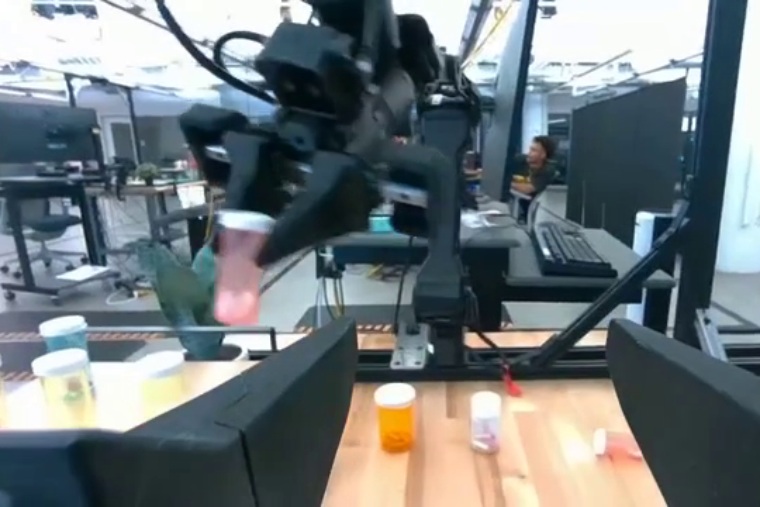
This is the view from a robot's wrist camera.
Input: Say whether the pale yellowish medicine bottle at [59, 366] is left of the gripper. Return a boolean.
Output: True
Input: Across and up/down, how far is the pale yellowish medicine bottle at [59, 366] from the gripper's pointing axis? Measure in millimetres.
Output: Left by 254 mm; down by 108 mm.
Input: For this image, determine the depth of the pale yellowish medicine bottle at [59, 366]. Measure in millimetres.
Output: 286 mm.
